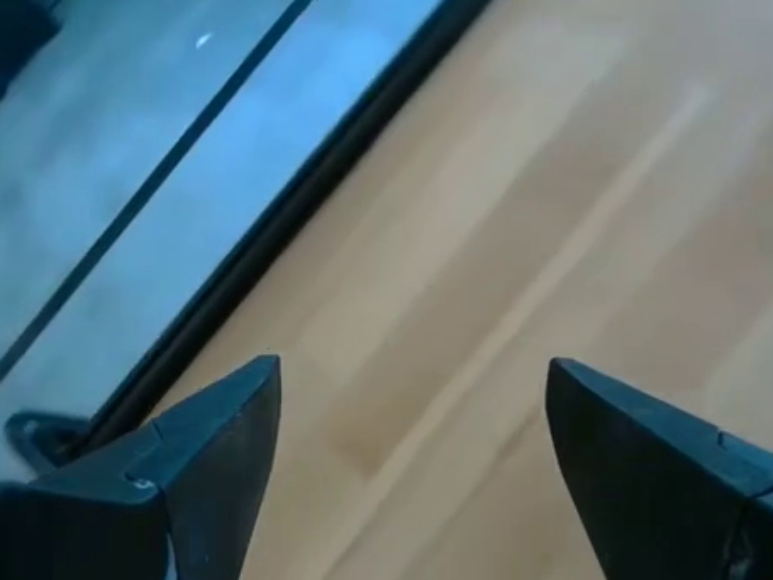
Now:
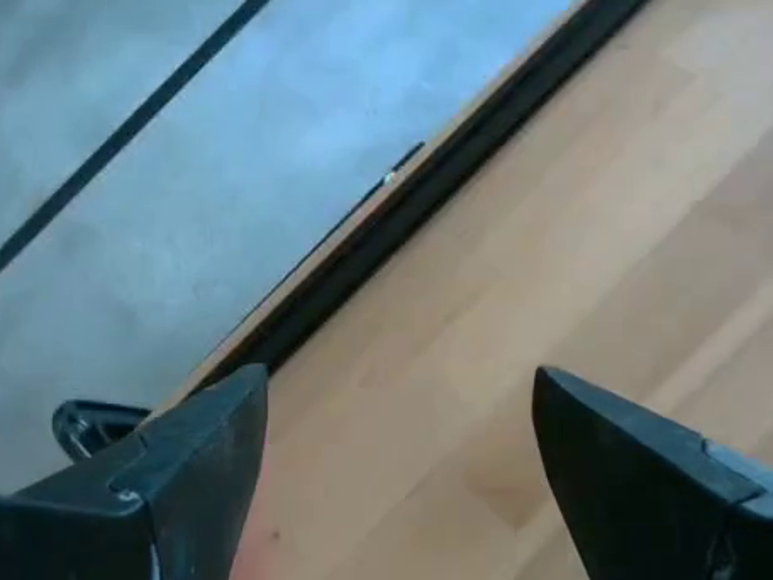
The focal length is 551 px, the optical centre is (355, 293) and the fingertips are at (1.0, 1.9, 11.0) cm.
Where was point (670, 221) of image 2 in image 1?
[487, 205]
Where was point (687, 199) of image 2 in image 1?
[499, 185]
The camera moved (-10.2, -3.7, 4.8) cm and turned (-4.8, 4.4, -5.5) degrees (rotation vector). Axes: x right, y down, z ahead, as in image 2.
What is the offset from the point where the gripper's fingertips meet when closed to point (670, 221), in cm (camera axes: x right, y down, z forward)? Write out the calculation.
In image 1: (487, 205)
Lens distortion: small
Without the rotation = (487, 205) rotated by (4.8, -4.4, 5.5) degrees = (455, 170)
Parallax in x = 455 - 670 = -215 px
Pixels from centre = 455 - 355 = 100 px
Depth = (focal length * move right - pixels from centre * move ahead) / parallax = (551 * (-10.2) - 100 * 4.8) / (-215) = (-5620.2 - 480) / (-215) = -6100.2 / (-215) = 28.4 cm
Right of the camera ≈ 16.4 cm
Down from the camera ≈ -3.8 cm
Offset = (right, down, depth) - fingertips = (16.4, -3.8, 28.4) - (1.0, 1.9, 11.0) = (15.4, -5.7, 17.4) cm
Between the fingers? no
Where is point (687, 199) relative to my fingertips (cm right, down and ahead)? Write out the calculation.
In image 1: (499, 185)
Lens distortion: small
Without the rotation = (499, 185) rotated by (4.8, -4.4, 5.5) degrees = (469, 151)
Parallax in x = 469 - 687 = -218 px
Pixels from centre = 469 - 355 = 114 px
Depth = (focal length * move right - pixels from centre * move ahead) / parallax = (551 * (-10.2) - 114 * 4.8) / (-218) = (-5620.2 - 547.2) / (-218) = -6167.4 / (-218) = 28.3 cm
Right of the camera ≈ 17.2 cm
Down from the camera ≈ -4.9 cm
Offset = (right, down, depth) - fingertips = (17.2, -4.9, 28.3) - (1.0, 1.9, 11.0) = (16.2, -6.8, 17.3) cm
Between the fingers? no
